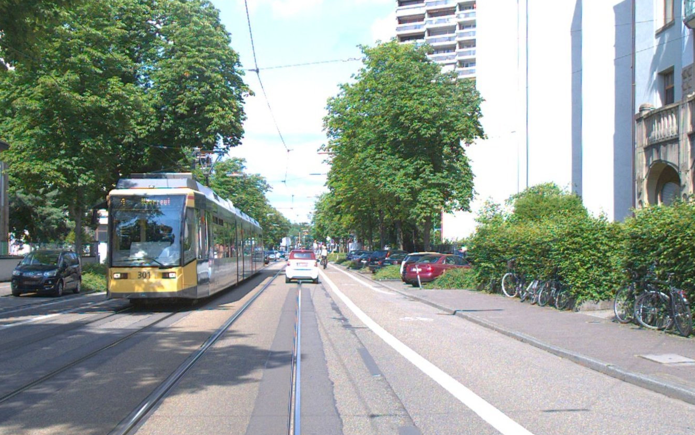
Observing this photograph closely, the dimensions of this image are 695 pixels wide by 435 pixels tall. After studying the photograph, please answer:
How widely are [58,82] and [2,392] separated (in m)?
25.9

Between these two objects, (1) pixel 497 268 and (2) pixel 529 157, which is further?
(2) pixel 529 157

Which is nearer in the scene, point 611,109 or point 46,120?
point 46,120

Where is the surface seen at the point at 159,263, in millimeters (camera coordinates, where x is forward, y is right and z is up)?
(20774, -4679, -1089)

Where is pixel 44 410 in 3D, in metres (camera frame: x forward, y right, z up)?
(8.08, -2.97, -1.79)

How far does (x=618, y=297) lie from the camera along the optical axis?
17118 millimetres

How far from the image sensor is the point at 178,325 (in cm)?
1751

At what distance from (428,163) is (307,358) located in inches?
1322

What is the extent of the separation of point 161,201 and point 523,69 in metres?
35.9

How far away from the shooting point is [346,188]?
71693mm

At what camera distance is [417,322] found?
1894 centimetres

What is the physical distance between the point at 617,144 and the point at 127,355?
99.8 ft

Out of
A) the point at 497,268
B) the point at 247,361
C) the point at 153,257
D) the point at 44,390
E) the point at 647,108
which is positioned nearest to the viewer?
the point at 44,390

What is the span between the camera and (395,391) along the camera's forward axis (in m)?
9.29

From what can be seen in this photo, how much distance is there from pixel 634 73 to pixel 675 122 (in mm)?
8383

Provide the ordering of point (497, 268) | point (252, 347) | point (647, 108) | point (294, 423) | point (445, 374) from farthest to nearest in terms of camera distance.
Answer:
point (647, 108)
point (497, 268)
point (252, 347)
point (445, 374)
point (294, 423)

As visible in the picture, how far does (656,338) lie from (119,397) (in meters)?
9.13

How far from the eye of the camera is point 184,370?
10.6 metres

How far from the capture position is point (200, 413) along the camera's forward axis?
26.0 feet

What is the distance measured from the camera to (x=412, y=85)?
4696cm

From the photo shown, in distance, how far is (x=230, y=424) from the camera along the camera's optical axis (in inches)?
292

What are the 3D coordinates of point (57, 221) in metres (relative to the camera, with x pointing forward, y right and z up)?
(60.77, -21.14, -0.31)

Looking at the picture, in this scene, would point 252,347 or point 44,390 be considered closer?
point 44,390
